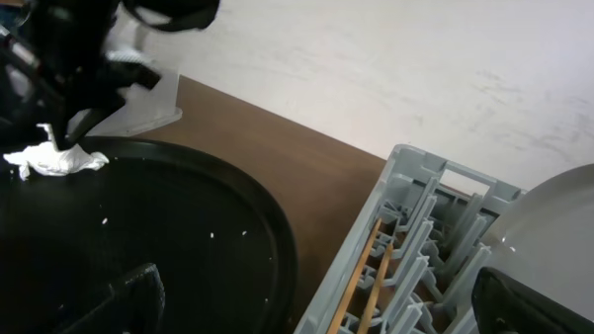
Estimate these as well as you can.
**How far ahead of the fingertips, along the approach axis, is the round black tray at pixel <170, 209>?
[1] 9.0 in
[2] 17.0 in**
1

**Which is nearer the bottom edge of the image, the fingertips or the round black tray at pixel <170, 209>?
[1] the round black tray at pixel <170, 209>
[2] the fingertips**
2

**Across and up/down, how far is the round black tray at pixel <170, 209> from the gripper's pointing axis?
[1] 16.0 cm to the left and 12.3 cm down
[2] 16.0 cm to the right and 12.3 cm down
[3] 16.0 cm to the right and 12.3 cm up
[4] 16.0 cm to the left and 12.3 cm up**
1

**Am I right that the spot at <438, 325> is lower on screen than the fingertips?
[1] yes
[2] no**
1

